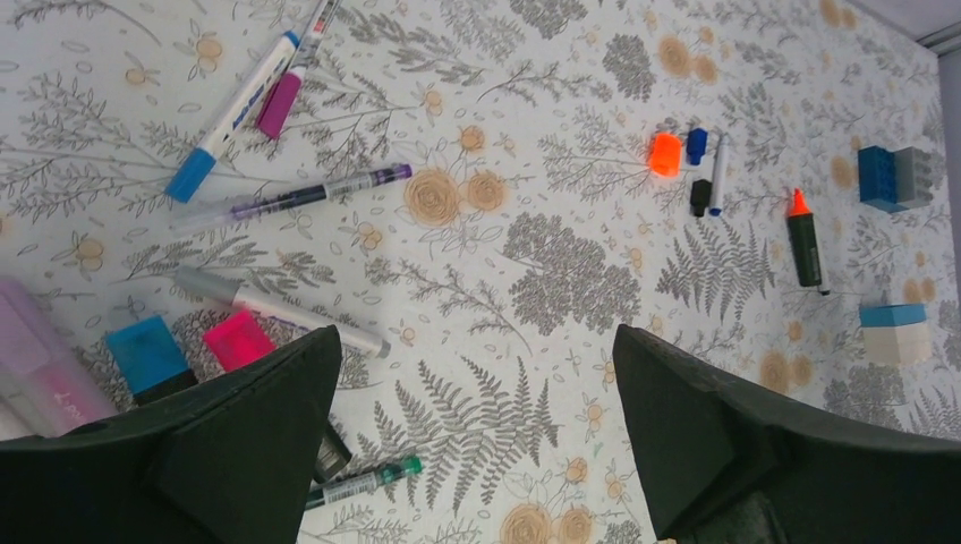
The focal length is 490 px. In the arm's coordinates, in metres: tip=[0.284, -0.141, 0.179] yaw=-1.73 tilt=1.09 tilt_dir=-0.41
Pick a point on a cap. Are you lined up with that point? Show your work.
Cap: pixel (198, 164)
Going straight down, the gripper lands at: (363, 347)
Offset right in the picture ≈ -0.095 m
Offset up in the picture ≈ 0.097 m
Picture right, in the arm's axes = (cos(yaw), sin(yaw)) = (cos(-1.73), sin(-1.73)) = (-0.159, -0.987)
Picture up, in the arm's axes = (-sin(yaw), cos(yaw)) = (0.987, -0.159)
Move = offset right · picture right + offset up · picture up = -0.095 · (-0.159, -0.987) + 0.097 · (0.987, -0.159) = (0.111, 0.078) m
Target = tip + move = (0.284, -0.141) + (0.111, 0.078) = (0.395, -0.063) m
Distance to move = √(0.111² + 0.078²) = 0.136 m
Lined up (within 0.02 m)? 0.136 ≥ 0.02, so no
